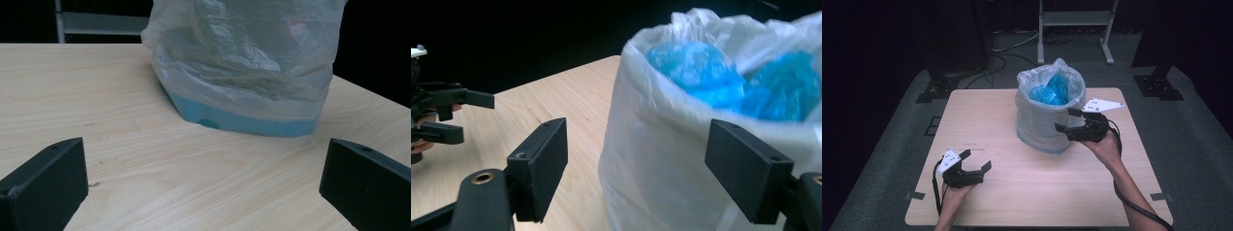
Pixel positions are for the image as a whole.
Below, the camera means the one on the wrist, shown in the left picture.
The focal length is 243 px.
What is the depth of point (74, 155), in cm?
8.1
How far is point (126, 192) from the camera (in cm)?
19.2
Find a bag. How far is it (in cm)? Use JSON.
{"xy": [247, 57], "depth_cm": 25.1}
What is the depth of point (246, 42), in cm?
24.5
